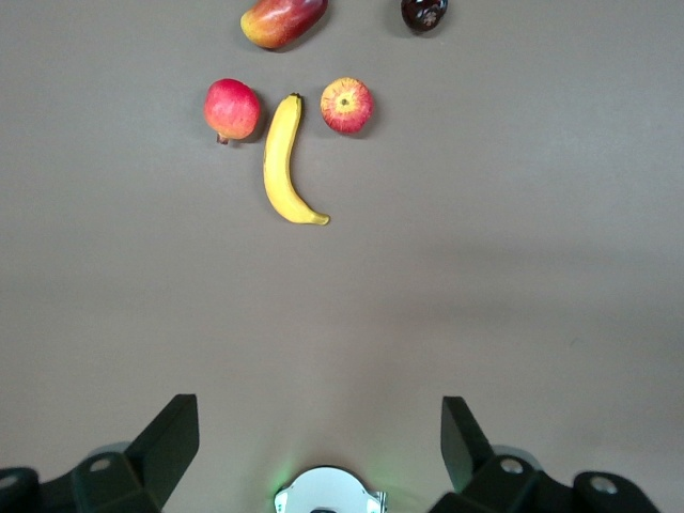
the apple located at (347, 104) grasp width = 7.0 centimeters
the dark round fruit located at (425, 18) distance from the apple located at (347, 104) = 15.2 centimeters
